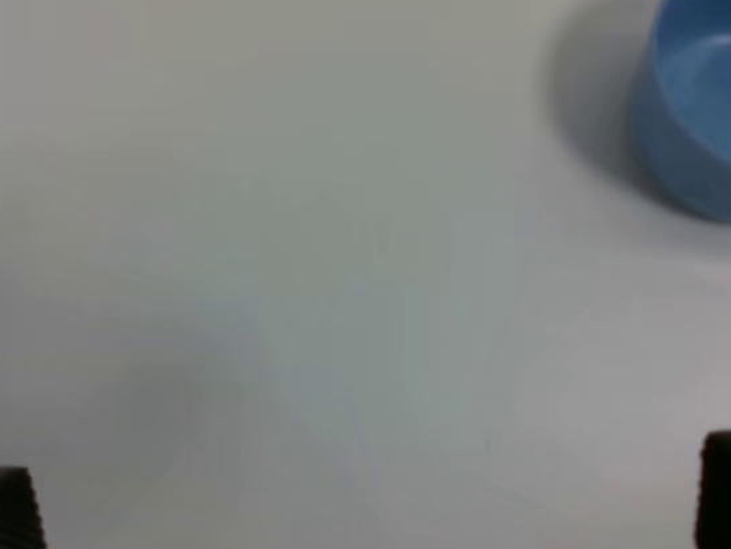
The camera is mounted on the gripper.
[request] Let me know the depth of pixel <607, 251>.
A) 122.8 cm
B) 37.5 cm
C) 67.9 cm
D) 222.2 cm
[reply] B
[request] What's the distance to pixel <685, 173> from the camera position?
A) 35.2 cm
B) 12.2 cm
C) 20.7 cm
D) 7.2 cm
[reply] A
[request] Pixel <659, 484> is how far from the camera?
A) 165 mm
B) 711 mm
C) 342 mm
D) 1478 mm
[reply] C
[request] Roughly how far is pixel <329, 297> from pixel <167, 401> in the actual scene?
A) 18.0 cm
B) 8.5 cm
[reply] B
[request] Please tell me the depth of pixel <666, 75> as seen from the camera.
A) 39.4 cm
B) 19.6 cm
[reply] A
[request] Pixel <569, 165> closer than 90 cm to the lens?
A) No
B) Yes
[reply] B
